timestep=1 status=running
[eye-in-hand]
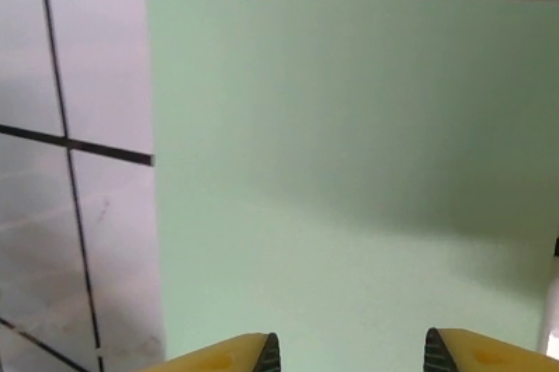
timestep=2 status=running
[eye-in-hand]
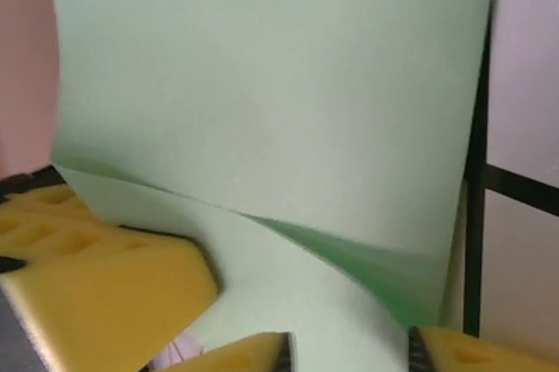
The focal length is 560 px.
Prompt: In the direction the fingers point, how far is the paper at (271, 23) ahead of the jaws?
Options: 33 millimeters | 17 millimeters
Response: 33 millimeters

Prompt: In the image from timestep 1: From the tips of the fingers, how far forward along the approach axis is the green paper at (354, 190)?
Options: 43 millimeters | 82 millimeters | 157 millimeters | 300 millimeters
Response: 43 millimeters

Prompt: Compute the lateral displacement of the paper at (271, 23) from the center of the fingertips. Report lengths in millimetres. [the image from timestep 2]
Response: 15 millimeters to the left

